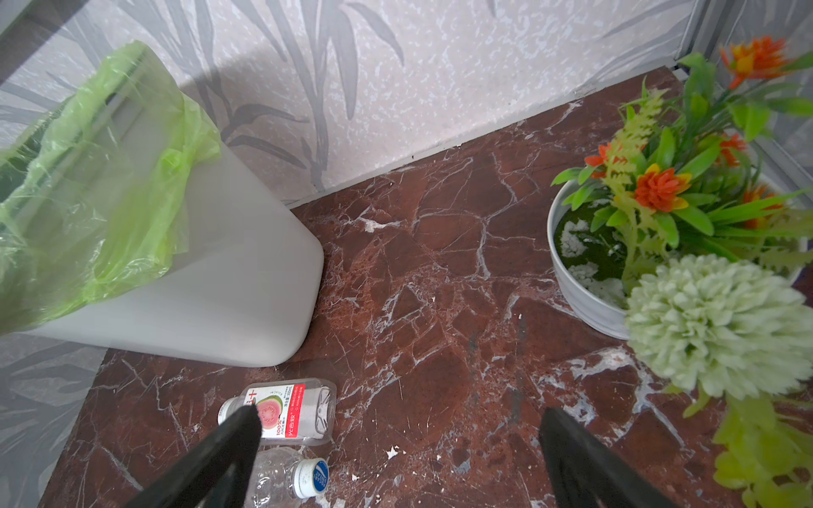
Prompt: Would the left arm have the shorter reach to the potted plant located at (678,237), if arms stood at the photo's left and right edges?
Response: No.

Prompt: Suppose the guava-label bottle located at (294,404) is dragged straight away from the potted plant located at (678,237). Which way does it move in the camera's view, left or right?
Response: Left.

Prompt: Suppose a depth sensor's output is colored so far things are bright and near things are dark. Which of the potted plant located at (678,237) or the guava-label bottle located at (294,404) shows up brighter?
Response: The guava-label bottle.

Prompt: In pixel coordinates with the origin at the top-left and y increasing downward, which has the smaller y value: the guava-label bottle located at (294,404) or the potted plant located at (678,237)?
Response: The potted plant.

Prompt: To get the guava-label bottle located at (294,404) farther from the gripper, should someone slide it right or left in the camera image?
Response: Left.

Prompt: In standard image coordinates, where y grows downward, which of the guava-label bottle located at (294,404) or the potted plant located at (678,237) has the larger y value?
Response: The guava-label bottle.

